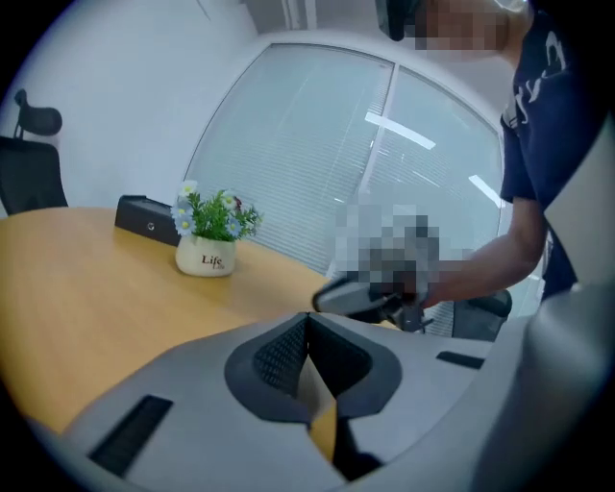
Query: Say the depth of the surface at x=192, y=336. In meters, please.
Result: about 0.127 m
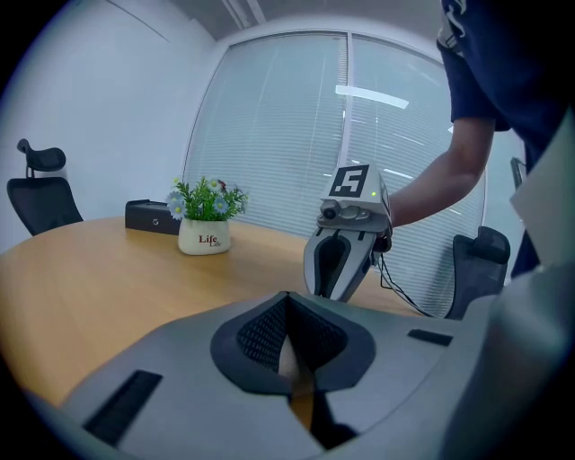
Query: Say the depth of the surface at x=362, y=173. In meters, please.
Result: about 0.161 m
